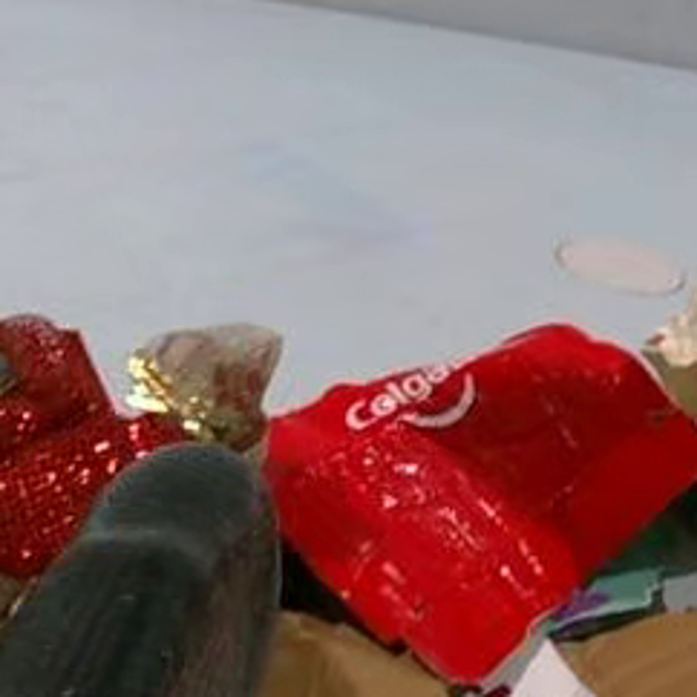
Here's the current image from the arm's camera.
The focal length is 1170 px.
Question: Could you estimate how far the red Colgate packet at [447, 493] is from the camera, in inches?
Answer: 9.5

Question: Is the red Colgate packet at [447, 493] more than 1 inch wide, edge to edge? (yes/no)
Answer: yes

